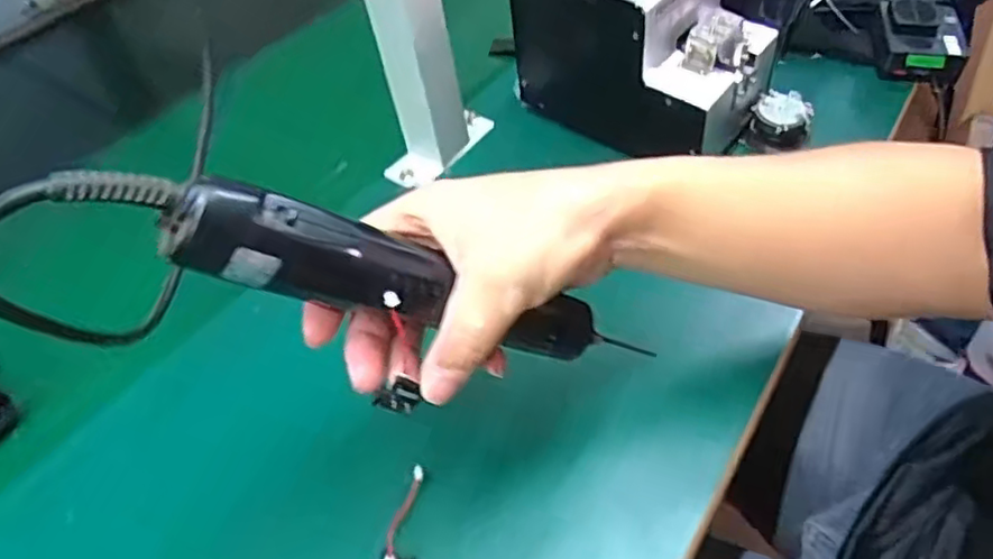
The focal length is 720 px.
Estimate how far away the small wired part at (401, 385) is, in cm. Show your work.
Opposite edges: (400, 293), (389, 410)
Actual size parallel to the image plane ≈ 5.2 cm
Apparent size = √((400 - 389)² + (410 - 293)²) = 118 px
Depth = focal length × actual size / apparent size = 720 × 5.2 / 118 = 31.7 cm
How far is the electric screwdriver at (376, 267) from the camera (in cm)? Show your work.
Opposite edges: (168, 207), (650, 355)
Actual size parallel to the image plane ≈ 23.7 cm
Apparent size = √((650 - 168)² + (355 - 207)²) = 504 px
Depth = focal length × actual size / apparent size = 720 × 23.7 / 504 = 33.9 cm
